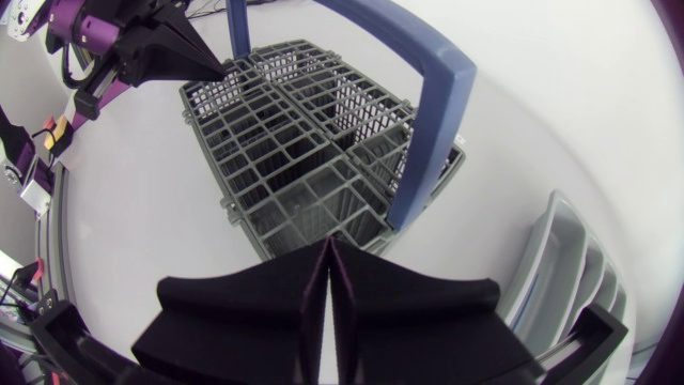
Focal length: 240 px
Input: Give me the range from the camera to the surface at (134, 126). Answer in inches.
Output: 13.1
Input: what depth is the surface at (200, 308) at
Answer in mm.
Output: 36
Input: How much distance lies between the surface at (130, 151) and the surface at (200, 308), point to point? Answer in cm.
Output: 41.3
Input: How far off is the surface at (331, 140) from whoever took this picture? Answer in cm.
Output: 16.2
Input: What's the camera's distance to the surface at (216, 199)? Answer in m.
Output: 0.261
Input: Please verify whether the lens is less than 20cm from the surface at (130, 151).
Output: no
